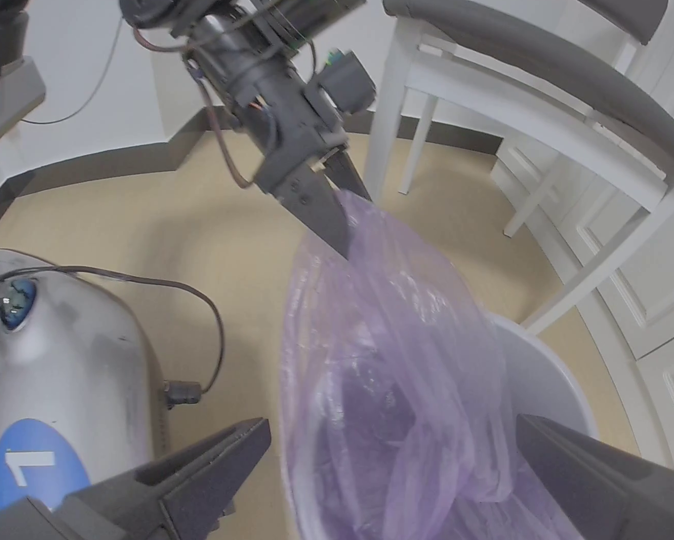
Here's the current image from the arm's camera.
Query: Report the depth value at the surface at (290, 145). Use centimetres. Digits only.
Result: 14.8
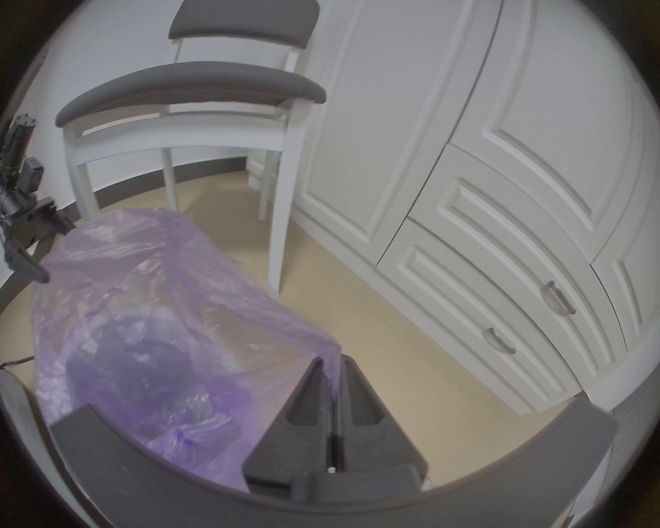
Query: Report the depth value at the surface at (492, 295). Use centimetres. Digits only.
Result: 31.5
